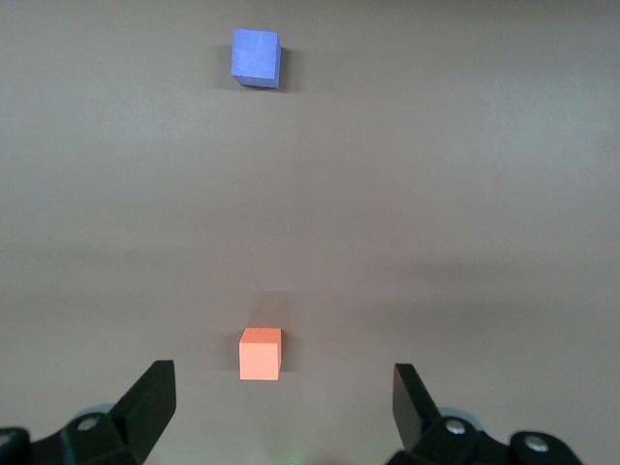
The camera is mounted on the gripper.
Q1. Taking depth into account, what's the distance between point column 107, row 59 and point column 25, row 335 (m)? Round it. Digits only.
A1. 0.48

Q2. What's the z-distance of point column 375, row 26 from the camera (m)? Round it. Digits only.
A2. 0.55

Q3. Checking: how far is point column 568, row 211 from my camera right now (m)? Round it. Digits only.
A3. 0.60

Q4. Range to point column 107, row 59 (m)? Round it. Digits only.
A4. 0.56

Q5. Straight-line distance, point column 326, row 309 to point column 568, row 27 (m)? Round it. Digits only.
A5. 0.57

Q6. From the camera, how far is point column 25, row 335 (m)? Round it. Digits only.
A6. 0.64

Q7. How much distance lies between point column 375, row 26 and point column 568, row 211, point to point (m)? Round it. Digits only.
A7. 0.42

